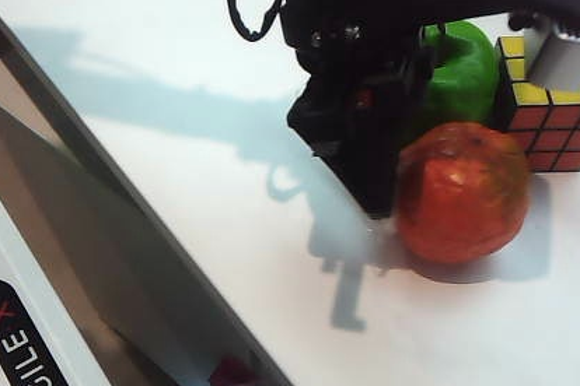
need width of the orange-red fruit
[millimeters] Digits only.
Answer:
67
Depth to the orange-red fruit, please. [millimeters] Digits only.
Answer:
320
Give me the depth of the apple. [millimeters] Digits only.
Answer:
355
